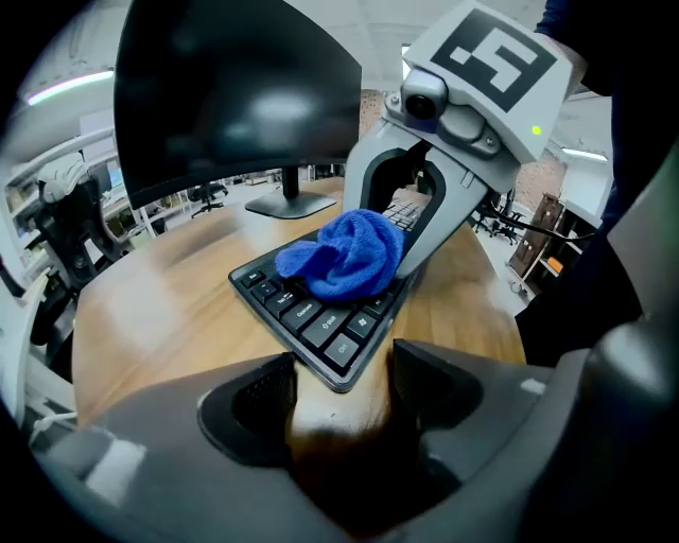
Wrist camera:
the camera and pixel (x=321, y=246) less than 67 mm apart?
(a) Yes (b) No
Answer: (b) No
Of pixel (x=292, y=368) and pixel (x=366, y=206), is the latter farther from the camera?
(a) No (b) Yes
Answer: (b) Yes
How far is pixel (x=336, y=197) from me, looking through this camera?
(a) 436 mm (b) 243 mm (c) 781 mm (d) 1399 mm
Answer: (a) 436 mm
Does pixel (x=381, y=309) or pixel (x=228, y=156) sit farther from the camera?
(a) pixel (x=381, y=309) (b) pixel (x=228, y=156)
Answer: (b) pixel (x=228, y=156)
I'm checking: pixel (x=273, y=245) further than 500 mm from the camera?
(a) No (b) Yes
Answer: (a) No
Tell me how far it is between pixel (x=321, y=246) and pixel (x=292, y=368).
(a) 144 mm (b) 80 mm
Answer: (b) 80 mm
